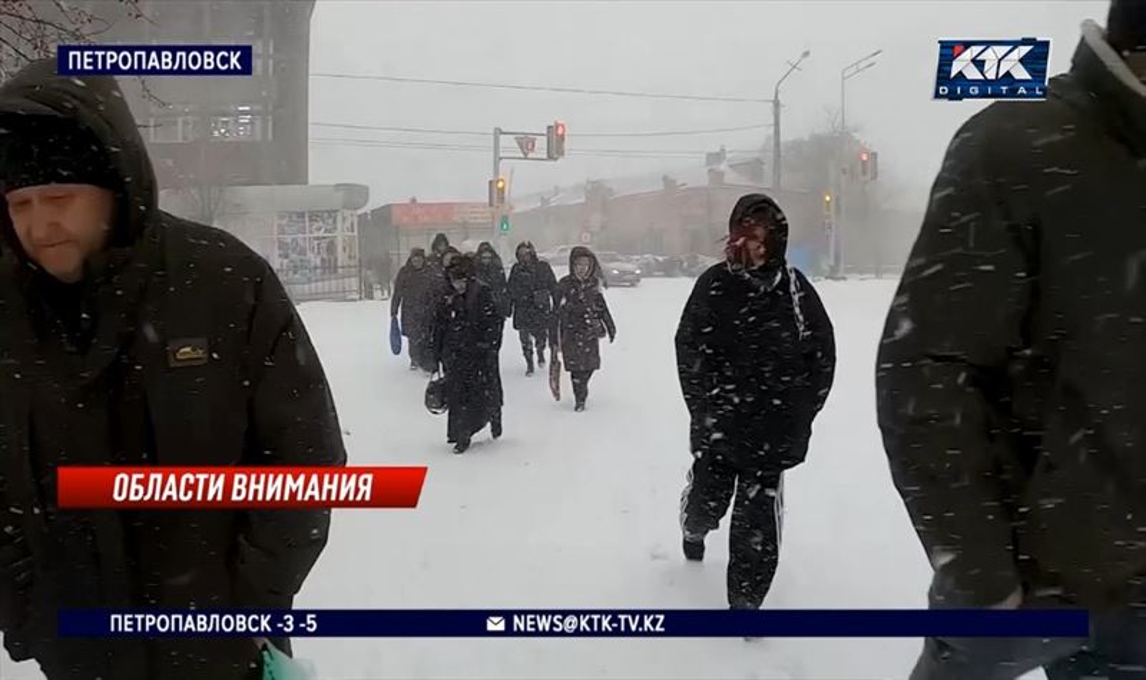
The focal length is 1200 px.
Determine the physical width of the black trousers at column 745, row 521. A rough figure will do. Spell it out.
forty-one centimetres

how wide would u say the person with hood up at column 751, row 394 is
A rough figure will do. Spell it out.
fifty-nine centimetres

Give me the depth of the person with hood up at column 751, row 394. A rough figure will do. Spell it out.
four hundred ninety-three centimetres

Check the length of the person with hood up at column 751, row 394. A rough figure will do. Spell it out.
one hundred seventy centimetres

